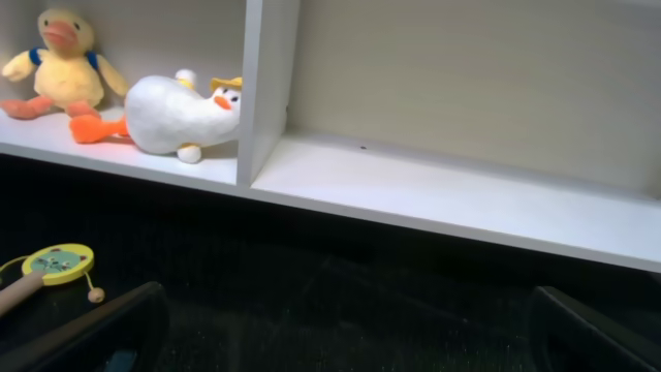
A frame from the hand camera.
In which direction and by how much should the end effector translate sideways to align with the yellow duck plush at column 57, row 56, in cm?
Left: 30.9cm
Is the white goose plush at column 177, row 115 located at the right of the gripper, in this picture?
No
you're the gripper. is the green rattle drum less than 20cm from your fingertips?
No
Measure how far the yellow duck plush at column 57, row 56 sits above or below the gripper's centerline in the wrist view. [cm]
Up: 2.7cm
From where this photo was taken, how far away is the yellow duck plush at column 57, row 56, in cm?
37.4cm
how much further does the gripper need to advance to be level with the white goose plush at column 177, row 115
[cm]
23.1cm
